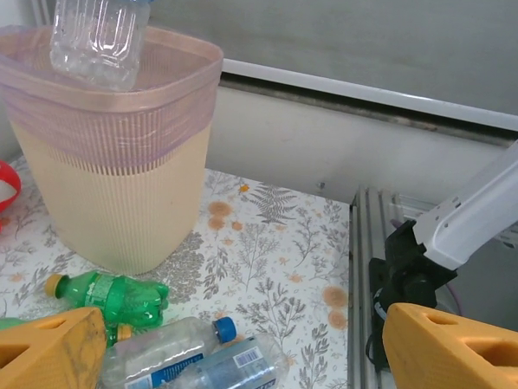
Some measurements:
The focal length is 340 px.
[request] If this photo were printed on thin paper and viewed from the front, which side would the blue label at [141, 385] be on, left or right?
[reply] left
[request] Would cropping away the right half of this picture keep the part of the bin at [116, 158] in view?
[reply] yes
